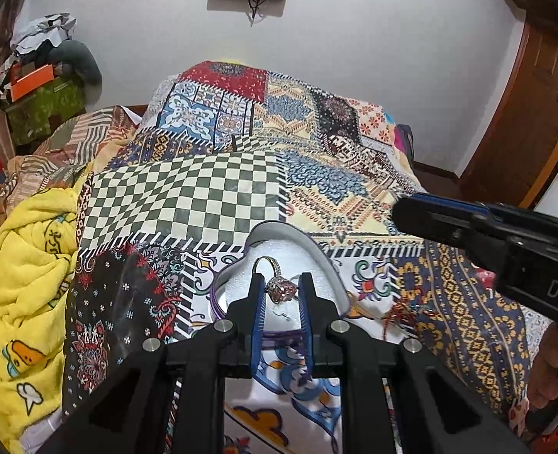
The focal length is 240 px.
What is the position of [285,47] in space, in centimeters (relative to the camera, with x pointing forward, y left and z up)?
(105.8, -2.9, 100.5)

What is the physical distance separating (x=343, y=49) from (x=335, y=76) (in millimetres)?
186

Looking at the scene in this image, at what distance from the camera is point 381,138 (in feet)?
2.148

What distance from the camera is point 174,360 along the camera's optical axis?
0.212 feet

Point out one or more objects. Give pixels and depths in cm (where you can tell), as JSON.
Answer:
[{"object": "patchwork quilt", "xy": [225, 196], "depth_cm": 23.4}, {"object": "pink stone", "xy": [282, 294]}, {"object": "heart-shaped jewelry box", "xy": [283, 243], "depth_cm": 20.4}, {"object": "yellow blanket", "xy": [28, 281]}, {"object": "red thread bracelet", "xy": [402, 314]}]

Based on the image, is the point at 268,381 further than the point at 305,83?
No

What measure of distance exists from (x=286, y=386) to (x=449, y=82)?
1.983m

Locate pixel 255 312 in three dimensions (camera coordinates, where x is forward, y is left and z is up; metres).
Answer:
(0.089, 0.010, -0.034)

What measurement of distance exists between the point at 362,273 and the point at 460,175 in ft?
7.556

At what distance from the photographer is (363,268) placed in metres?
0.228

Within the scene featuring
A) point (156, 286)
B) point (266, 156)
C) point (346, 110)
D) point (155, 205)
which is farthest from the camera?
point (346, 110)

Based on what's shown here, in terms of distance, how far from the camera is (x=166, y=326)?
0.152m

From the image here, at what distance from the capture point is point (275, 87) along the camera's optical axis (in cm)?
61.1

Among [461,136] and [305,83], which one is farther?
[461,136]

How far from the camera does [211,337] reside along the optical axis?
2.86 inches

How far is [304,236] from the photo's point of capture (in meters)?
0.200

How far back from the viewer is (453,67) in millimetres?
1057

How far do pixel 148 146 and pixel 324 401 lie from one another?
1.487 feet
